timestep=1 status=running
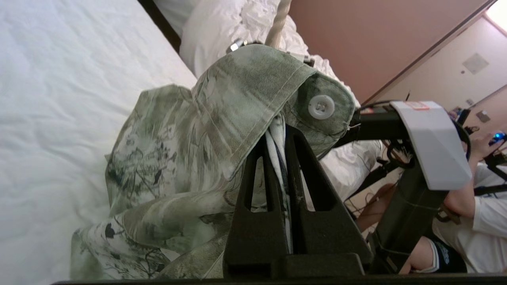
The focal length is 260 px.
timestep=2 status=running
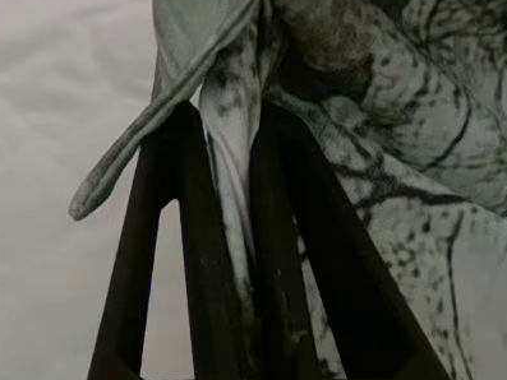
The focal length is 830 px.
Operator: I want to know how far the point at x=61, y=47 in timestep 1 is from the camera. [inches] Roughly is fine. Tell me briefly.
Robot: 23 inches.
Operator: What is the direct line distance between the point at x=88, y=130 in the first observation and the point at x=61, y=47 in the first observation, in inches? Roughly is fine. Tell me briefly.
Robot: Close to 10 inches.
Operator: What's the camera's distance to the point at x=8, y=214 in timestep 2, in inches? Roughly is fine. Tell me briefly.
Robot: Around 18 inches.
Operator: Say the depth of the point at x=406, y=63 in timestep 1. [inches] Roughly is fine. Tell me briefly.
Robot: Looks like 118 inches.
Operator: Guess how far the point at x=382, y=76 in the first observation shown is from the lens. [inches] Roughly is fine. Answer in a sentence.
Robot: The depth is 122 inches.
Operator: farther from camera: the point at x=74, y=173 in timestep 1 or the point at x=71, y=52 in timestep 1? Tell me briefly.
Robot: The point at x=71, y=52 in timestep 1.
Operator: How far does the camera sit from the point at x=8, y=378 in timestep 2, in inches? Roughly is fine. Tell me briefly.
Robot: Around 16 inches.
